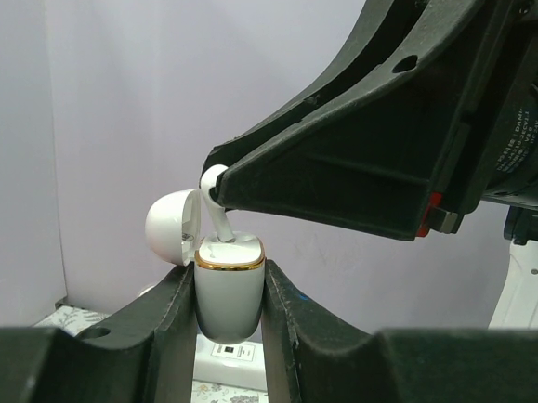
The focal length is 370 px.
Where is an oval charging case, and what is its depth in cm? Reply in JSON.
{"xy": [229, 268], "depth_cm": 10.7}
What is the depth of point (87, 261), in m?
0.845
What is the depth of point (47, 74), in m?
0.741
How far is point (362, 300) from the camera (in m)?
0.704
